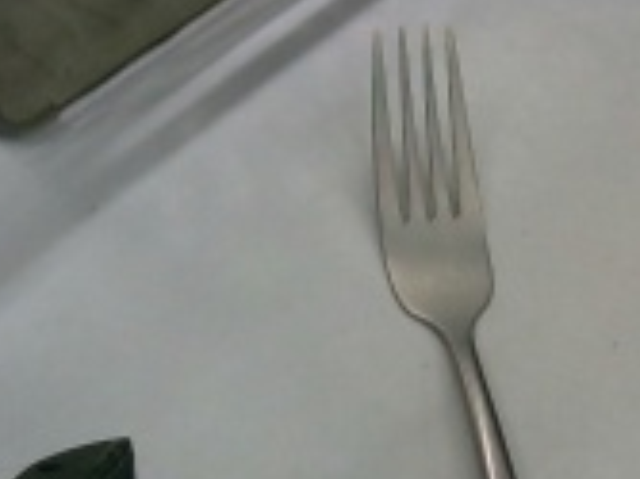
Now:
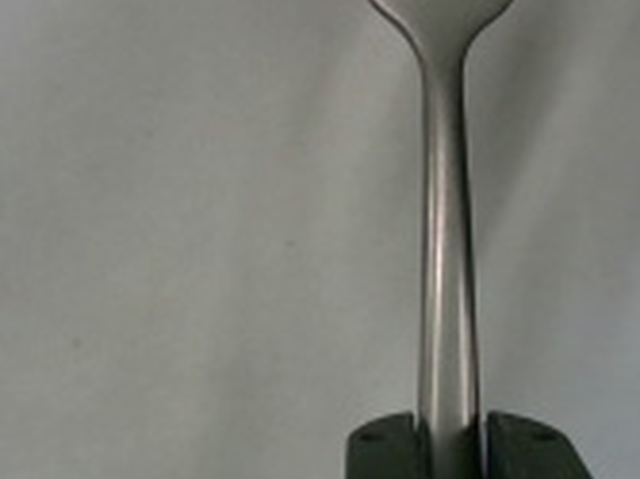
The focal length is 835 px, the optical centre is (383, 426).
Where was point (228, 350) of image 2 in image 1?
[546, 410]
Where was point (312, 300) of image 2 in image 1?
[624, 393]
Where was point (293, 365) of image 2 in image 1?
[596, 439]
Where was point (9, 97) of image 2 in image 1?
[427, 178]
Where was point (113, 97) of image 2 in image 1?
[504, 200]
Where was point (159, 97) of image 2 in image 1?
[539, 210]
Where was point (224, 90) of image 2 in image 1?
[590, 219]
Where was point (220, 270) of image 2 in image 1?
[555, 347]
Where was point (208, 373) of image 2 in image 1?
[526, 423]
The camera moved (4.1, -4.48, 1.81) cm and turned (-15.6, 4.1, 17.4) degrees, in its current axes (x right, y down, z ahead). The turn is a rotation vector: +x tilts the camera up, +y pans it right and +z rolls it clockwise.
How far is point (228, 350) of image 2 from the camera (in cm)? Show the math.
Same point in image 1: (546, 410)
Lens distortion: small
Without the rotation = (546, 410) rotated by (15.6, -4.1, -17.4) degrees = (444, 139)
Parallax in x = 444 - 228 = 216 px
Pixels from centre = 444 - 383 = 61 px
Depth = (focal length × move right - pixels from centre × move ahead) / parallax = (835 × 4.1 - 61 × 1.81) / 216 = (3423.5 - 110.41) / 216 = 3313.09 / 216 = 15.3 cm
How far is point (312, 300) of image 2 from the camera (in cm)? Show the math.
Same point in image 1: (624, 393)
Lens distortion: small
Without the rotation = (624, 393) rotated by (15.6, -4.1, -17.4) degrees = (516, 97)
Parallax in x = 516 - 312 = 204 px
Pixels from centre = 516 - 383 = 133 px
Depth = (focal length × move right - pixels from centre × move ahead) / parallax = (835 × 4.1 - 133 × 1.81) / 204 = (3423.5 - 240.73) / 204 = 3182.77 / 204 = 15.6 cm
